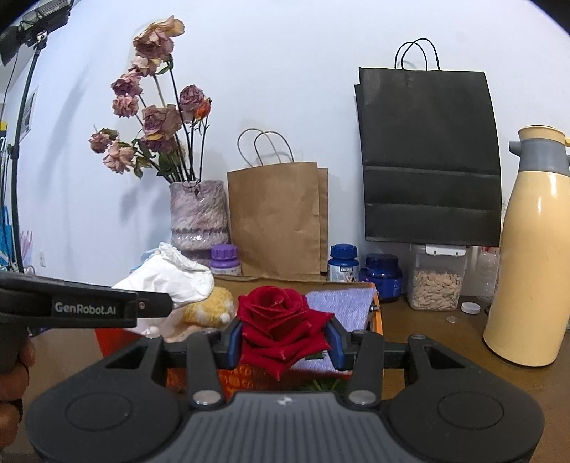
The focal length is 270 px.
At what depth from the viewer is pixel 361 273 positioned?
50.3cm

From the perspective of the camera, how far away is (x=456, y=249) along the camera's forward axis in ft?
1.239

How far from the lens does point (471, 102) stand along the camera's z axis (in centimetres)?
31.2

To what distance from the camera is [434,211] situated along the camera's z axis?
1.249 ft

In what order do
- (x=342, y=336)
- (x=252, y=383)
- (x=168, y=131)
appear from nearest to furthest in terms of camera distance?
(x=342, y=336)
(x=252, y=383)
(x=168, y=131)

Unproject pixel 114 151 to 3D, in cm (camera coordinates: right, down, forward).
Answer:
(-35.2, -21.6, 42.7)

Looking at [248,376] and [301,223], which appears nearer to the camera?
[248,376]

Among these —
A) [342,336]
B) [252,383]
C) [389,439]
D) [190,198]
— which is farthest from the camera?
[190,198]

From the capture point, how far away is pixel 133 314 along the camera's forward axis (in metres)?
0.125

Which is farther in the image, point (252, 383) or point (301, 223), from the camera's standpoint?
point (301, 223)

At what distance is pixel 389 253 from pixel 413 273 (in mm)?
100

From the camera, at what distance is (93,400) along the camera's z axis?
0.141 ft

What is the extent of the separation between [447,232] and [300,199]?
0.893 feet

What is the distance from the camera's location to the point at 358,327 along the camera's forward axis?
26.1 centimetres

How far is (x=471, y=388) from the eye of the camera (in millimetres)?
49

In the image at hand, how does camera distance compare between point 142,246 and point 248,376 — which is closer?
point 248,376

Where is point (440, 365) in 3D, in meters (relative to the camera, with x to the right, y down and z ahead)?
(0.052, 0.036, 0.072)

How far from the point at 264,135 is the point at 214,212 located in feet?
0.676

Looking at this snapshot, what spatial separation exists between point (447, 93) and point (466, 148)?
0.105 metres

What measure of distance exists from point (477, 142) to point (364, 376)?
45.9 centimetres

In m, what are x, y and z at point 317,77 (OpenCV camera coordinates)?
(0.069, -0.399, 0.486)

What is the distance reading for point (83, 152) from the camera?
0.755 metres

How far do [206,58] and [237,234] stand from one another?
499mm
